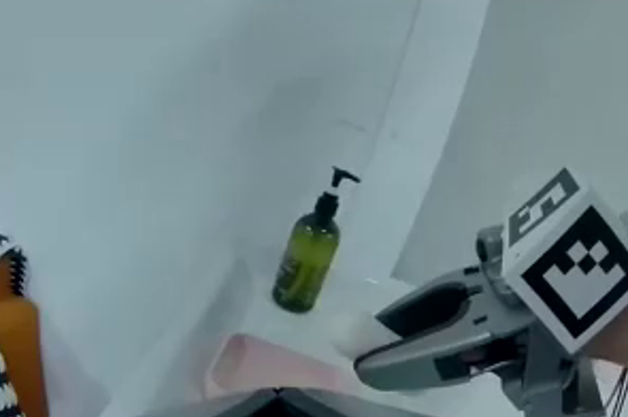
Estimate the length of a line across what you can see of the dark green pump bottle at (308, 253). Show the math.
Physical span ≈ 18.0 cm
Edges: (290, 308), (338, 170)
Span in the image = √((338 − 290)² + (308 − 170)²) = 146 px
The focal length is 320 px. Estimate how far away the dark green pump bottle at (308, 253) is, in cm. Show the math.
Distance = focal length × physical span ÷ span in the image = 320 × 18.0 ÷ 146 = 39.5 cm
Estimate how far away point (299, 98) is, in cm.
41.1
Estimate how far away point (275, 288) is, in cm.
40.6
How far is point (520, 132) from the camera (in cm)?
52.4
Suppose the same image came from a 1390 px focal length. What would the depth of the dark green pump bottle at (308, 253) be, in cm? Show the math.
Distance = focal length × physical span ÷ span in the image = 1390 × 18.0 ÷ 146 = 171.4 cm
